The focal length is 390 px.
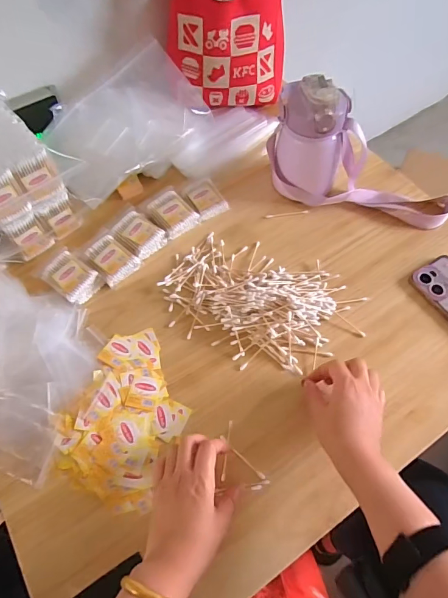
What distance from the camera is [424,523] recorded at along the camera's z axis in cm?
33.5

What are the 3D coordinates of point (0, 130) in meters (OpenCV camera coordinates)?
(-0.320, -0.241, 0.554)

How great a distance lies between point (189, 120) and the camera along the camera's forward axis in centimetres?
68.7

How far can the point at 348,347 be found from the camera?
20.91 inches

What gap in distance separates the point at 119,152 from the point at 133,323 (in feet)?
0.92

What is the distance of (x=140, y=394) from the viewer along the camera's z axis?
0.51 meters

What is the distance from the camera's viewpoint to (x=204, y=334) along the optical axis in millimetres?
547

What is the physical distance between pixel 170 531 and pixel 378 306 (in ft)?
1.29

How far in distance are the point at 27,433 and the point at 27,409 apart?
2.9 centimetres

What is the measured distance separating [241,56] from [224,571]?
0.77 meters

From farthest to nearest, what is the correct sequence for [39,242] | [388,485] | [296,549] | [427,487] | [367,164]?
[367,164] > [39,242] > [427,487] > [296,549] > [388,485]

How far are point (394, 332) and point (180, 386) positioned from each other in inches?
12.06

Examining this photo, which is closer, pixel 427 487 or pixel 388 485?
pixel 388 485

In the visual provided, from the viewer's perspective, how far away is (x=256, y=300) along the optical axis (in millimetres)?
523

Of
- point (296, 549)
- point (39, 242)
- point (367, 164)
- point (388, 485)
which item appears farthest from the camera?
point (367, 164)

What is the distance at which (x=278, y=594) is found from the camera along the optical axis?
0.69 meters

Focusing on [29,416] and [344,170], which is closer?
[29,416]

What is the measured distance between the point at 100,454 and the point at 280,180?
0.49 metres

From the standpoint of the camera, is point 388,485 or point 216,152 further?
point 216,152

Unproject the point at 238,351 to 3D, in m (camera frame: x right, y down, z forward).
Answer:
(0.020, 0.071, 0.529)

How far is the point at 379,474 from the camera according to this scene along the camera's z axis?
1.218 feet

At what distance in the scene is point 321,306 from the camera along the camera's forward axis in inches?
21.41

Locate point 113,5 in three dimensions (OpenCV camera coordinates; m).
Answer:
(-0.195, -0.518, 0.684)
